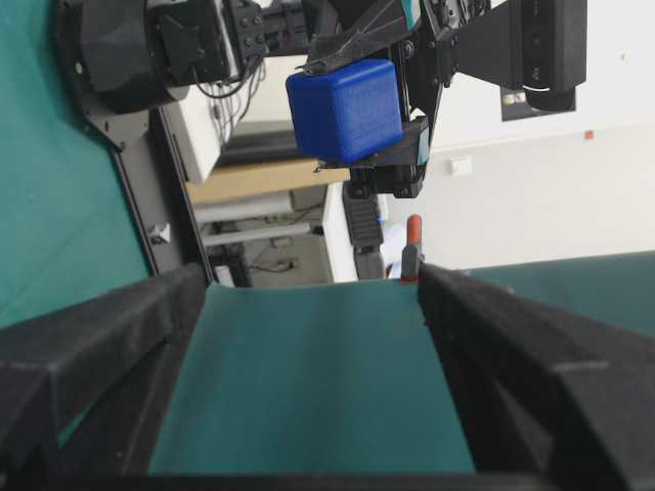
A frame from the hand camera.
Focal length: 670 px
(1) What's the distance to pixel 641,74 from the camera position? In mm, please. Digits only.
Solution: 2377
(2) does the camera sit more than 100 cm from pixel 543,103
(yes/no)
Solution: No.
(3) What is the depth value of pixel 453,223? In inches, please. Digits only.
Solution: 103.9
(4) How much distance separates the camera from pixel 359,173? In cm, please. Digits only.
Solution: 44.2
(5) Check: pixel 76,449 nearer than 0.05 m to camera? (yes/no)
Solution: No.
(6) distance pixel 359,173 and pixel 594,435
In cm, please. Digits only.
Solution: 36.5
